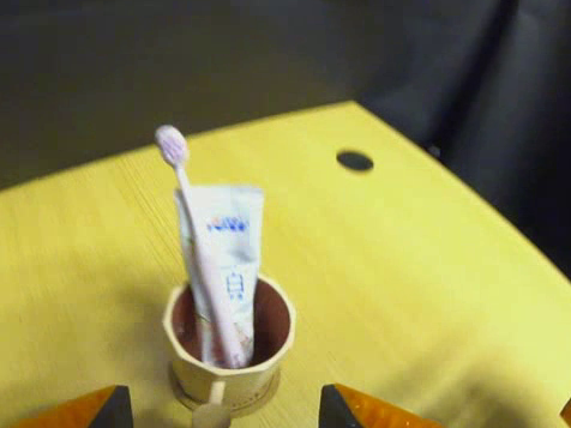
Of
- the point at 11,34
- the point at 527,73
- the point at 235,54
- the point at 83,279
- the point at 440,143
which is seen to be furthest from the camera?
the point at 440,143

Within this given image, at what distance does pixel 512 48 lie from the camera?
1.469 feet

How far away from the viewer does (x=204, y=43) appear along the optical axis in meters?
0.330

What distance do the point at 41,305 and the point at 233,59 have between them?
1.060 feet

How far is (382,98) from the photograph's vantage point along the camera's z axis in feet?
1.978

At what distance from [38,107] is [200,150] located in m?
0.194

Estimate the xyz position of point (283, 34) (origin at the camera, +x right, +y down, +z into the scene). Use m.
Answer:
(0.005, -0.219, 0.373)

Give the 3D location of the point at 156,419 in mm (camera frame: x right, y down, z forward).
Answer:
(-82, 157, 213)

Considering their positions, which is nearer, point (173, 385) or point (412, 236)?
point (173, 385)

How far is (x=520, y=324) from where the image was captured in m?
0.327

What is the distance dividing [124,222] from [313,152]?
0.249m

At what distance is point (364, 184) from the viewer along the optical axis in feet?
1.463

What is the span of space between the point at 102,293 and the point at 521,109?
2.020 ft

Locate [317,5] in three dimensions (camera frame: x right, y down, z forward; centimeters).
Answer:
(4.3, -25.3, 35.6)

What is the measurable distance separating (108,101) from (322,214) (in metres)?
0.248

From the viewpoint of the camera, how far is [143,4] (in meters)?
0.256

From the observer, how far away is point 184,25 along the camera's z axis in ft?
0.980

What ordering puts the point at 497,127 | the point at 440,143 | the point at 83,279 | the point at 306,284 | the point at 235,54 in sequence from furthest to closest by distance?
the point at 440,143 > the point at 497,127 > the point at 235,54 > the point at 306,284 > the point at 83,279

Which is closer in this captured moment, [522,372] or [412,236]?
[522,372]

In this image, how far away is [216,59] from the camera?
0.356 m

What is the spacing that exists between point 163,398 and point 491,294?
0.329 metres

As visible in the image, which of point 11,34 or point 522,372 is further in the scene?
point 522,372

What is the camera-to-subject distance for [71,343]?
0.237m
